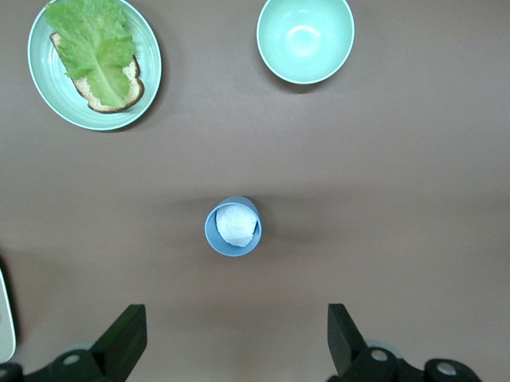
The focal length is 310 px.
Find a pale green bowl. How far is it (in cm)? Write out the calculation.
Pixel: (305, 38)
Endpoints: (256, 42), (353, 42)
Span in the image = 353 - 256 = 97 px
True span ~ 13.4 cm
Depth = focal length * true span / span in the image = 310 * 13.4 / 97 = 42.8 cm
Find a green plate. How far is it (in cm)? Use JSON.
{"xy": [48, 95], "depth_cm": 47.3}
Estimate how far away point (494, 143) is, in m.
0.505
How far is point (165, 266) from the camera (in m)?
0.553
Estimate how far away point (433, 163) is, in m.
0.512
